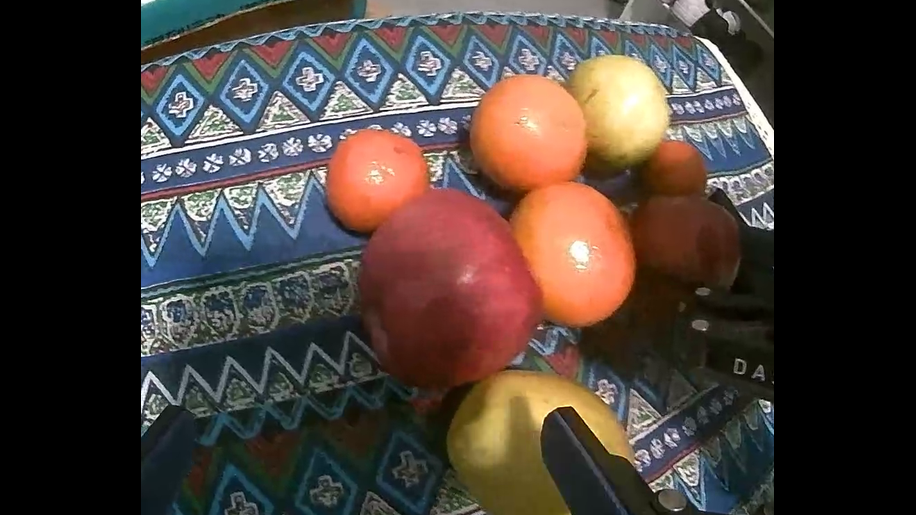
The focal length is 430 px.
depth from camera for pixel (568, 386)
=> The depth is 15.3 cm.
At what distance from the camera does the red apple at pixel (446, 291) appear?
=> That's 13.4 cm.
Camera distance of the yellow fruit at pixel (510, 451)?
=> The camera is 13.1 cm from the yellow fruit at pixel (510, 451).
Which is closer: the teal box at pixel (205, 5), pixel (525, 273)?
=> It's pixel (525, 273).
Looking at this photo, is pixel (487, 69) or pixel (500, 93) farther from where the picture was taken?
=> It's pixel (487, 69).
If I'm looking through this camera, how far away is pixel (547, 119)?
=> Estimated at 19.5 cm.
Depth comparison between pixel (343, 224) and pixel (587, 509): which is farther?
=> Pixel (343, 224) is further away.
